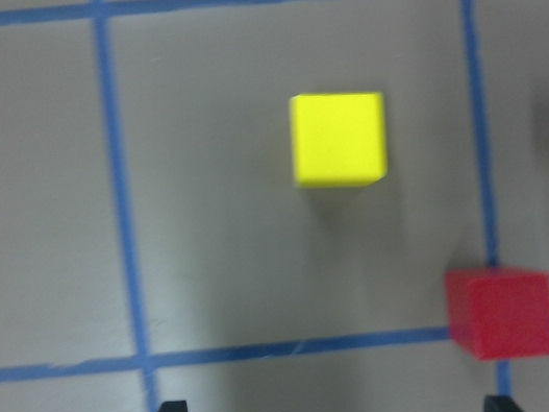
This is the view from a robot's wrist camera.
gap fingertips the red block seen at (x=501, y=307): 0.163 meters
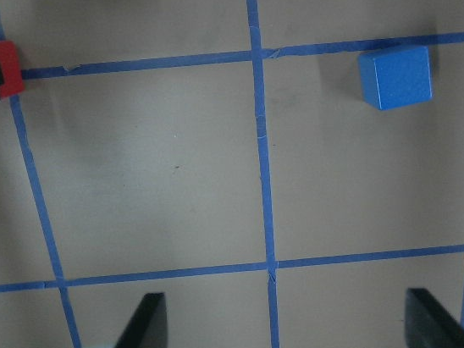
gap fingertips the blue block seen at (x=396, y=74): 0.257 meters
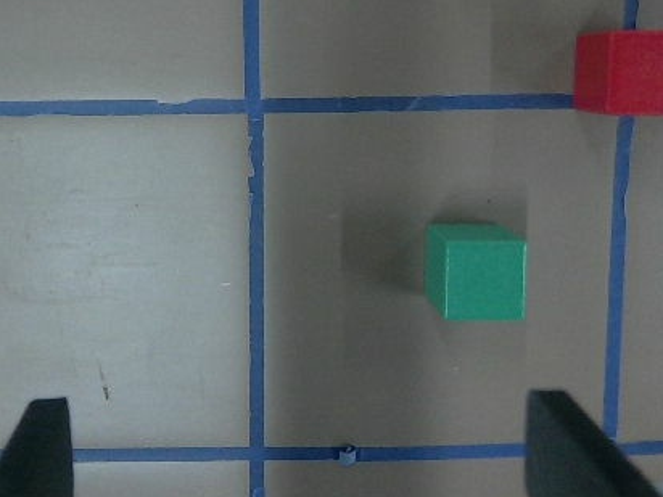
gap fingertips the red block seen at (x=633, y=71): 0.362 meters
